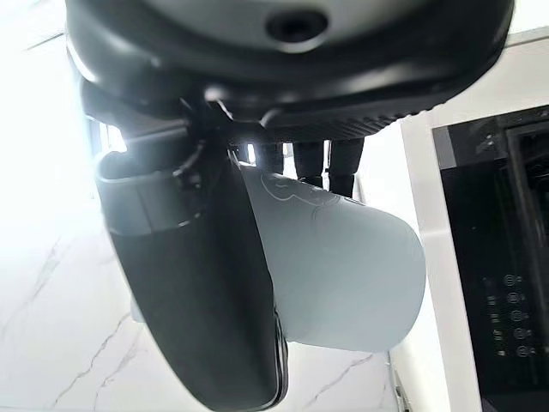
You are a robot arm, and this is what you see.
Query: Please tell me whether the point at (262, 353) or the point at (350, 170) is farther from the camera.
Result: Looks like the point at (350, 170).
Query: For this image, determine the depth of the point at (292, 233).
Result: About 4.1 inches.
Query: How far from the camera would you say the point at (126, 260) is?
Result: Roughly 2.7 inches.
Query: Which sits in front relative to the camera, the point at (183, 202) or the point at (260, 325)?
Result: That's the point at (183, 202).
